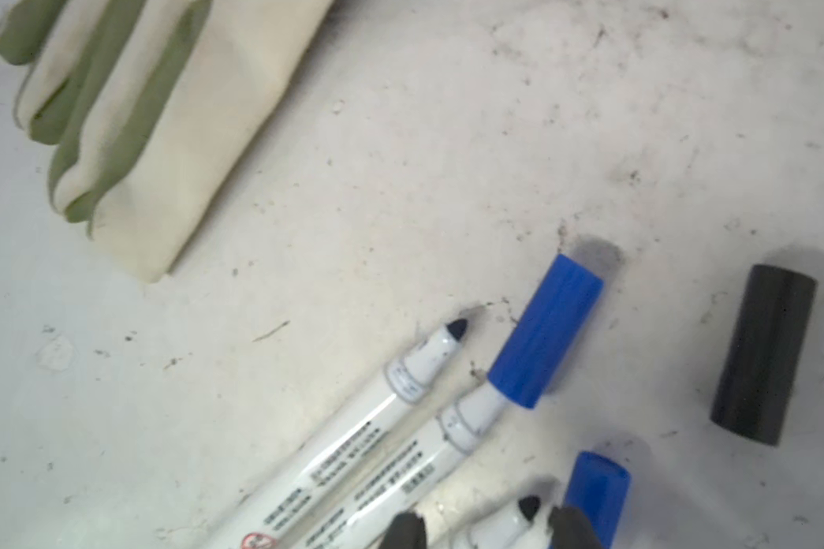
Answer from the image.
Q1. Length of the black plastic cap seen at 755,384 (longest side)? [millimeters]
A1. 34 millimeters

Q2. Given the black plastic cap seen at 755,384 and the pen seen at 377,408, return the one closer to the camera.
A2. the black plastic cap

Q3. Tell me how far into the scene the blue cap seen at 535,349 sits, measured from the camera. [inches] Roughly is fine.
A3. 5 inches

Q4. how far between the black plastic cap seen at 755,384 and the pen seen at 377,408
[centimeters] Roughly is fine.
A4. 9 centimeters

